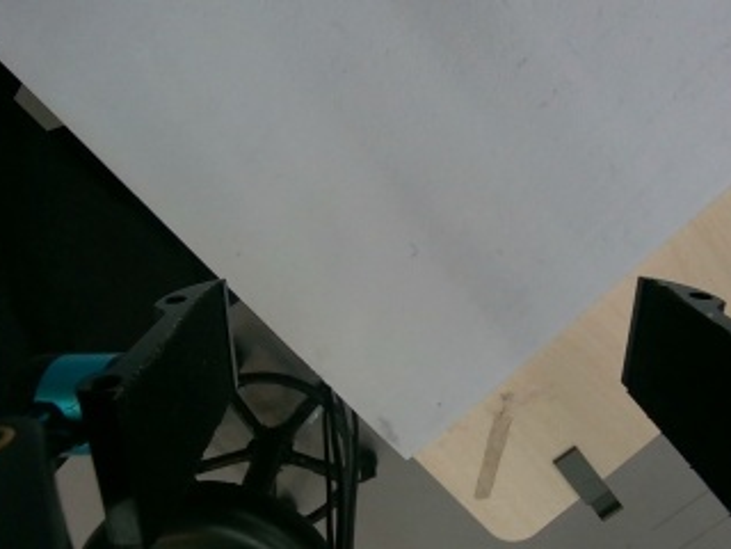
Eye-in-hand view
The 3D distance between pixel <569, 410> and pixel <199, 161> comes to 0.297 m.
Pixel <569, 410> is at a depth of 0.345 m.
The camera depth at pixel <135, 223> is 0.341 m.
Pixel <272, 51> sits 0.291 m from the camera.
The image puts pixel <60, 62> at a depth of 0.293 m.
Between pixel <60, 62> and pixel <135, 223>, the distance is 0.104 m.
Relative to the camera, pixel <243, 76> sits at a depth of 0.294 m.
